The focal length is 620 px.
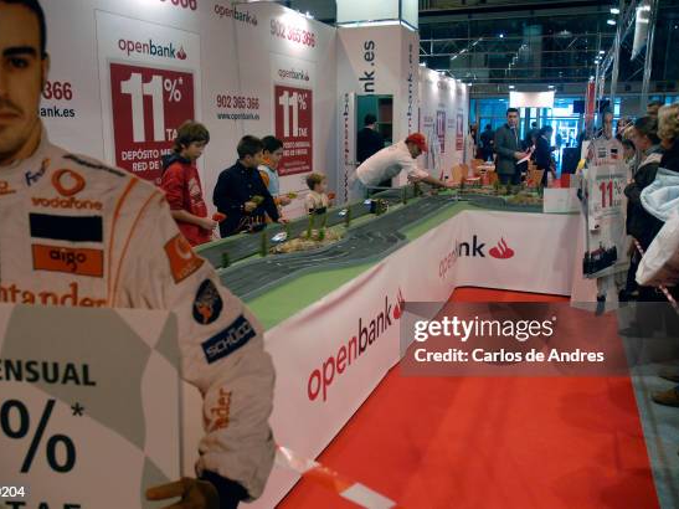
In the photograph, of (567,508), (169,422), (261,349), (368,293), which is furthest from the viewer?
(368,293)

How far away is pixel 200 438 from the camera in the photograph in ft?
3.62

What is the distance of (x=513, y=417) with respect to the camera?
10.3 ft

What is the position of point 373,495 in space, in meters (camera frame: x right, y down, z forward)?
(0.07, 0.47, 1.20)

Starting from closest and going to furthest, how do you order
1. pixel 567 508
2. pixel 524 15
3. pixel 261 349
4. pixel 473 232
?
pixel 261 349, pixel 567 508, pixel 473 232, pixel 524 15

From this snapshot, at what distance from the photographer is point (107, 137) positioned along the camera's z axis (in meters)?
4.41

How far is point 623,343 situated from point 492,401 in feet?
4.65

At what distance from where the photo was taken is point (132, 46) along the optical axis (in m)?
4.60

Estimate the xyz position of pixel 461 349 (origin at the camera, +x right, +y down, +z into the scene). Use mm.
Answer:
(799, 624, 4062)

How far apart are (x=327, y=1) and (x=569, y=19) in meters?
6.49

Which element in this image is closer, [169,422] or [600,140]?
[169,422]

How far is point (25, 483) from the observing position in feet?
3.10

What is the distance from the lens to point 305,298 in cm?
238

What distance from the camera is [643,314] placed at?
14.1 feet

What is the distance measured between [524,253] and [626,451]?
8.05ft

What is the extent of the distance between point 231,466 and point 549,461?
6.95 ft

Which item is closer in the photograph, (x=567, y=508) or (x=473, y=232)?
(x=567, y=508)

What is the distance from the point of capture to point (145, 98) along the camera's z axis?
4777 mm

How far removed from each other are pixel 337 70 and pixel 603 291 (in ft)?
17.6

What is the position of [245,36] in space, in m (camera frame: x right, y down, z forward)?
(-0.94, -2.18, 6.16)

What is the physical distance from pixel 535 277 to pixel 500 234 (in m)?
0.47

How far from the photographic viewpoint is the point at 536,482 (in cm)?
254

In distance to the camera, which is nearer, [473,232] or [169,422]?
[169,422]
